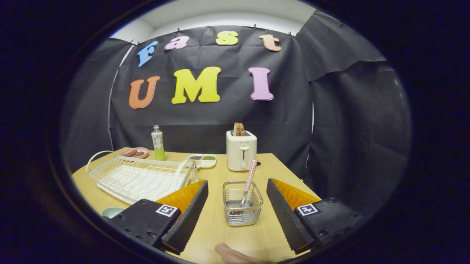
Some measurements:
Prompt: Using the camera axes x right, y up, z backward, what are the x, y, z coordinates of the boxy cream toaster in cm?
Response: (0.9, -3.9, -46.7)

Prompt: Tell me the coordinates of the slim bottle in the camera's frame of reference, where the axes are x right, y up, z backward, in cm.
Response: (-41.0, 0.3, -49.8)

